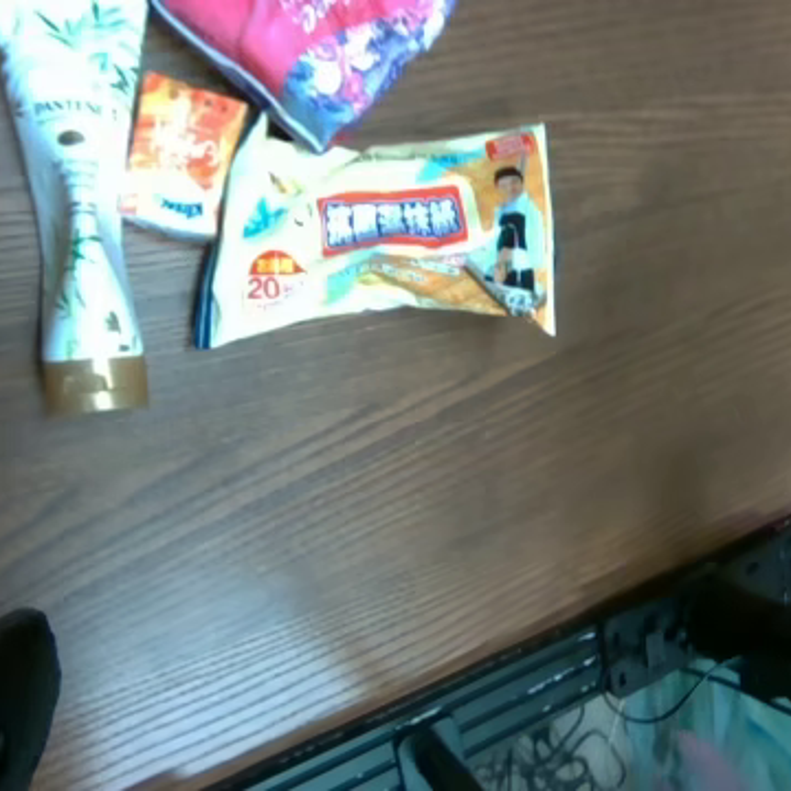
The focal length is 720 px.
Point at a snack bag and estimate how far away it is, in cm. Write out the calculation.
Position in the image: (387, 227)
Opposite edges: (220, 233), (552, 225)
Size in the image = sqrt((552 - 220)^2 + (233 - 225)^2) = 332 px
True size: about 18.9 cm
Distance from the camera = focal length * true size / size in the image = 720 * 18.9 / 332 = 41.0 cm
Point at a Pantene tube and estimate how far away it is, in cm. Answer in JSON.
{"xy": [67, 40], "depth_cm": 33.9}
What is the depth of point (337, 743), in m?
0.458
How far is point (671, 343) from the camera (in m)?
0.564
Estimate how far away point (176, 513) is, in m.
0.414
